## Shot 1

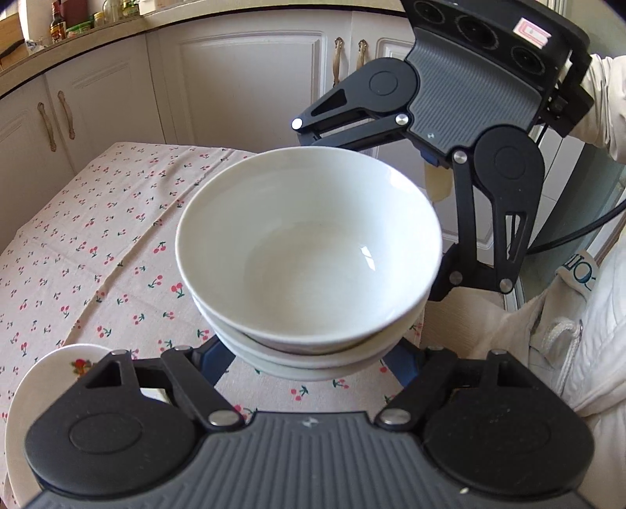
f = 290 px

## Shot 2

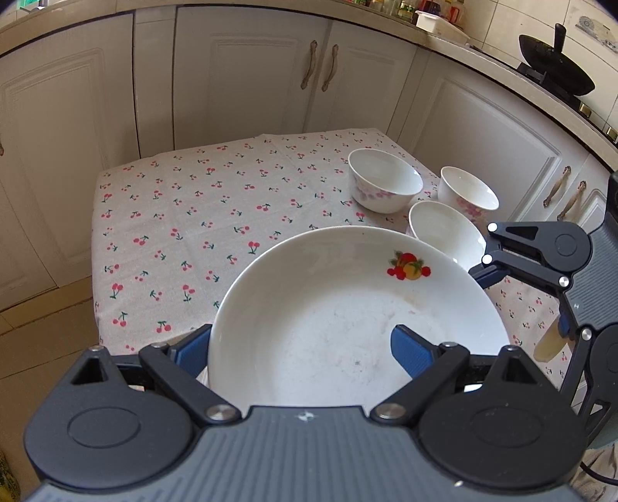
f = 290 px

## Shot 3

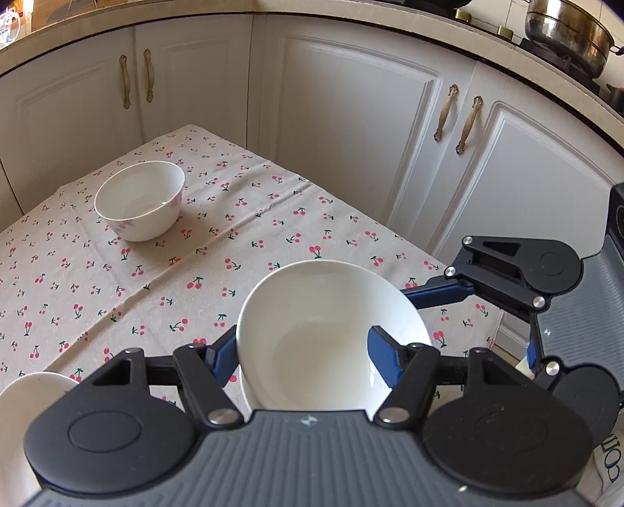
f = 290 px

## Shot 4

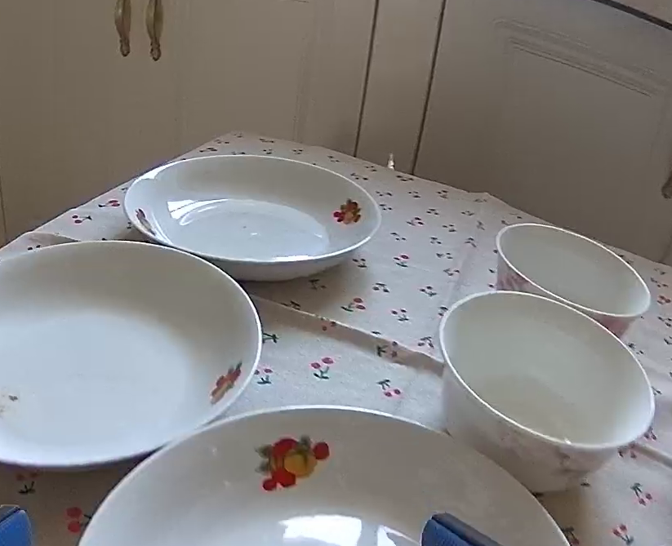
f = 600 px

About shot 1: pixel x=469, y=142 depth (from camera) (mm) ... 129
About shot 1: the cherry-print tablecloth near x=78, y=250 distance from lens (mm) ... 279
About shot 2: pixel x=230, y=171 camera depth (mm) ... 381
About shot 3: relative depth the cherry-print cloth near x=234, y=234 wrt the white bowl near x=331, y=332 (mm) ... 133
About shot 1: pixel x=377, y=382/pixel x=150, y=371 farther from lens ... pixel x=377, y=382
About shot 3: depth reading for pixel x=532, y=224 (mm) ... 502
